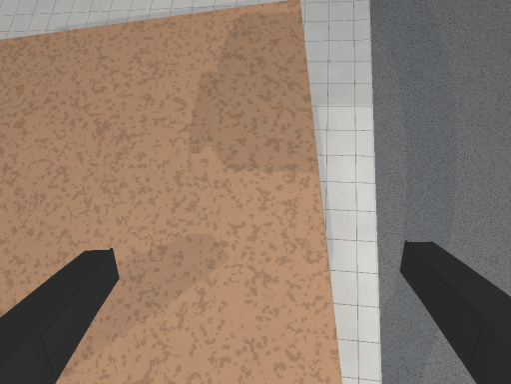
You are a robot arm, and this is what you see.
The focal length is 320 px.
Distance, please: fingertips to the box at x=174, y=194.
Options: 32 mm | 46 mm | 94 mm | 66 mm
94 mm
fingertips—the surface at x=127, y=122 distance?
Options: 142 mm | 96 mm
142 mm
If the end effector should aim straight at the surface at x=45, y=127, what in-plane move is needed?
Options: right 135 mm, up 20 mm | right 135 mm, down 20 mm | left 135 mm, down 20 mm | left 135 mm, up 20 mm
left 135 mm, up 20 mm
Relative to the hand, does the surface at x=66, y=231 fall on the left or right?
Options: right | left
left
